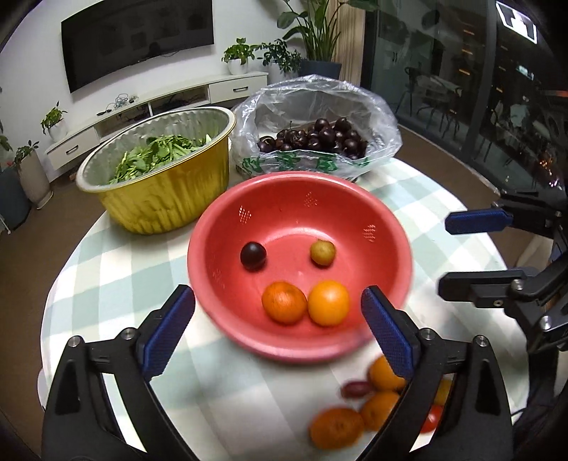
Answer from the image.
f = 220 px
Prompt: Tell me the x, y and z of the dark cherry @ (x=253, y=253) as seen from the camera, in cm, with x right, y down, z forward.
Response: (-2.3, 2.6, 21.1)

